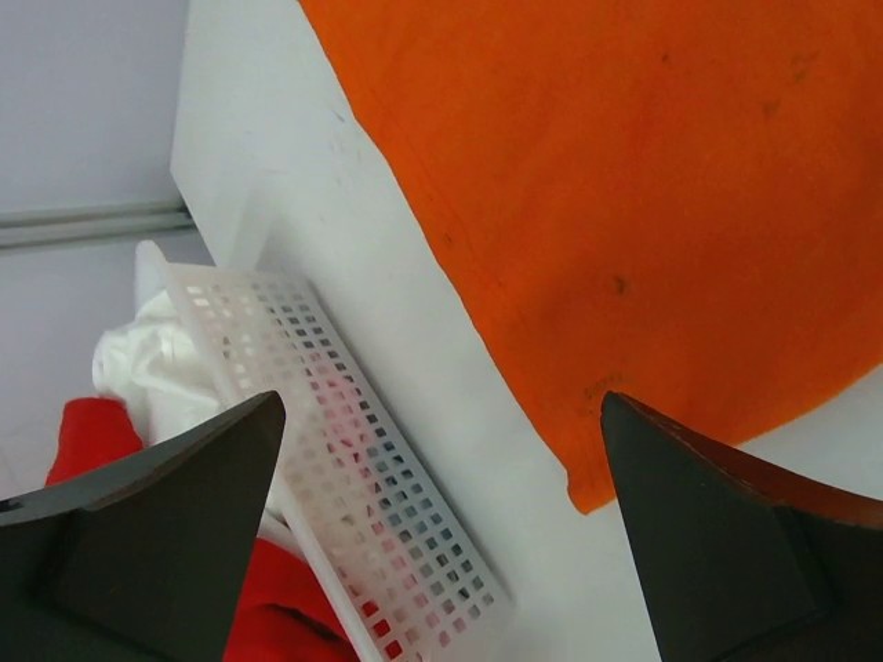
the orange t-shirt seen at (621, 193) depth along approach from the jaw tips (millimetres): 87
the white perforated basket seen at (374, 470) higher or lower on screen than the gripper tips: lower
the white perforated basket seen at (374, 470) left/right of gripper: left
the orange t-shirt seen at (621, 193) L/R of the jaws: right
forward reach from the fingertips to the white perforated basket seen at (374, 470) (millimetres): 58
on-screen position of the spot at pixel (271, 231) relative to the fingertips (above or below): above
